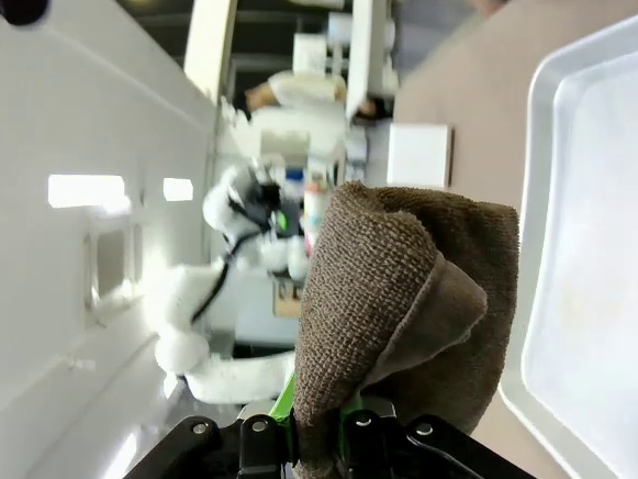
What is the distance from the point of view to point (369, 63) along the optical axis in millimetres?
1672

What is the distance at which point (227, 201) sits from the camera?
93.9cm

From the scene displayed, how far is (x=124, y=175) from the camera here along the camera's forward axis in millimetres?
3082

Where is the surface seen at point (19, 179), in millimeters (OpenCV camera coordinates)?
(-1598, -340, 1710)

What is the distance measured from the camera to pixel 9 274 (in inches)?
65.61

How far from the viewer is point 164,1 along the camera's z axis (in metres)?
5.228

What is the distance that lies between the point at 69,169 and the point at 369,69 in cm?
194.6

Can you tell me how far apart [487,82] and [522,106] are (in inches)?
4.51

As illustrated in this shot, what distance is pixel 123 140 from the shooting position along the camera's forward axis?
9.768 feet

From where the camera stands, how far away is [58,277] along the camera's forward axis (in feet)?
7.147

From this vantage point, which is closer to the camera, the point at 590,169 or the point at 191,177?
the point at 590,169

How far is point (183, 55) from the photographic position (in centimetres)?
541.8

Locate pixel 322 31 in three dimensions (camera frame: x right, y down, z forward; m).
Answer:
(0.070, -3.283, 5.764)

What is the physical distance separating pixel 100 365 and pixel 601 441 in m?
3.281

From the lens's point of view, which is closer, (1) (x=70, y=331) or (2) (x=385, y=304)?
(2) (x=385, y=304)

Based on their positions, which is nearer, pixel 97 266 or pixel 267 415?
pixel 267 415

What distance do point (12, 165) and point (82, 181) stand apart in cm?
79.0

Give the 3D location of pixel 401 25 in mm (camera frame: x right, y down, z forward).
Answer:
(875, -2252, 3767)

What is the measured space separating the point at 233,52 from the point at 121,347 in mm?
4695

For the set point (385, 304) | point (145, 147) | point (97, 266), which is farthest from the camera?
point (145, 147)

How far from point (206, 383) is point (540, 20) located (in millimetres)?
982

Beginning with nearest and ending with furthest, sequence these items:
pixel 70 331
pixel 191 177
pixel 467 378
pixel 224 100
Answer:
pixel 467 378 → pixel 70 331 → pixel 191 177 → pixel 224 100

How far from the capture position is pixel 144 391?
3645 millimetres
